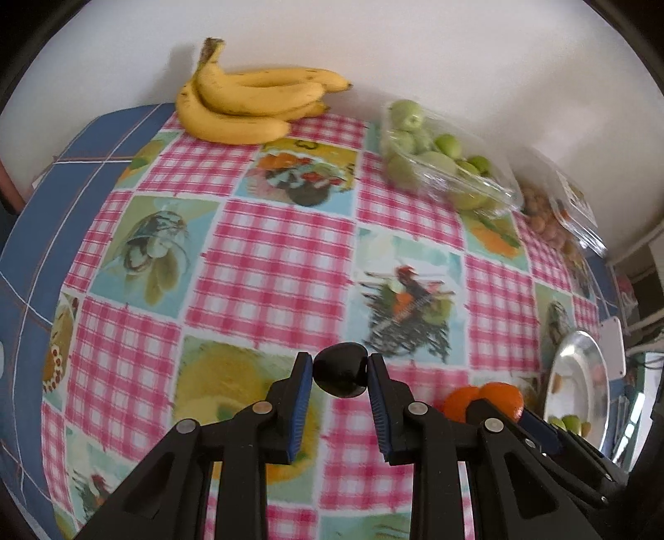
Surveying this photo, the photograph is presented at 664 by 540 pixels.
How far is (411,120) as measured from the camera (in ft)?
0.796

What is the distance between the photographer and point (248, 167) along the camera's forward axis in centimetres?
23.9

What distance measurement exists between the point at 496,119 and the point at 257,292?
1.344 ft

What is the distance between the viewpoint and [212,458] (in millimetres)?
64

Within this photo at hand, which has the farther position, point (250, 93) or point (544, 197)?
point (544, 197)

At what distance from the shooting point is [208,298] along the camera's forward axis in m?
0.184

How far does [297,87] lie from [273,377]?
289 millimetres

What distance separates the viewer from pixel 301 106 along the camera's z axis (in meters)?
0.227

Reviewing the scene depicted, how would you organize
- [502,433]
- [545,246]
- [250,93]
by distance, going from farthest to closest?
[545,246], [250,93], [502,433]

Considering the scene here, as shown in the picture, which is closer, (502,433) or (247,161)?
(502,433)

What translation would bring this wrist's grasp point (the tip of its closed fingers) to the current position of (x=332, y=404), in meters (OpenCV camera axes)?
(-0.003, 0.047, 0.045)

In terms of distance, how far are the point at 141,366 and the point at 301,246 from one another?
0.170m

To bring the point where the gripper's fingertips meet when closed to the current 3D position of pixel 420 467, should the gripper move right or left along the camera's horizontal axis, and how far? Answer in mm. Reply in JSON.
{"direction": "right", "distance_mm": 23}

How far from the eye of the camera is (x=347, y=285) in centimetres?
21.1

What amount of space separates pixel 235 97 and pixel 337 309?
0.257 m

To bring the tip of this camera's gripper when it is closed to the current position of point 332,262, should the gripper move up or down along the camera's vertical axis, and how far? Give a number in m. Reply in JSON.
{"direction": "up", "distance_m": 0.060}

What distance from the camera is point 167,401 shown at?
0.149 m

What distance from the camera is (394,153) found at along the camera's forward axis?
22.0cm

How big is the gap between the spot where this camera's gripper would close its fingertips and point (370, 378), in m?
0.026

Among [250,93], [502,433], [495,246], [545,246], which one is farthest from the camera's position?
[545,246]

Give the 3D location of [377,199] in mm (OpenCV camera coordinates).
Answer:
(43, -97, 252)

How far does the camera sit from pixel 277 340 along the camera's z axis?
0.184 metres

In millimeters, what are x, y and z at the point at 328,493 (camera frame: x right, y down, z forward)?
(-6, 150, 147)

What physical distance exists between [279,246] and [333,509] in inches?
8.65

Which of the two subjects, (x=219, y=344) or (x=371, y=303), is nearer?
(x=219, y=344)

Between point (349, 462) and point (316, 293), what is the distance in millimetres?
135

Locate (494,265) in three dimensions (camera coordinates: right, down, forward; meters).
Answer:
(0.184, -0.031, 0.256)
